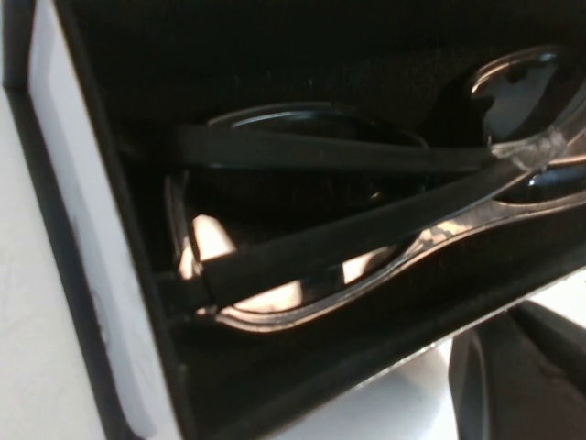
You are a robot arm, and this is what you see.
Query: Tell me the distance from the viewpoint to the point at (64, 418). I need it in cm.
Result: 12.6 cm.
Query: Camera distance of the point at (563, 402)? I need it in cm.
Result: 7.5 cm.
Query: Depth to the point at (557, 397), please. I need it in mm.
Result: 77 mm.
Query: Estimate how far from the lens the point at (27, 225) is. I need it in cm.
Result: 13.0 cm.
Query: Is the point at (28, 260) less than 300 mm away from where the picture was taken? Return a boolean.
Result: True
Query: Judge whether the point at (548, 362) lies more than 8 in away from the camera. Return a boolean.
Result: False
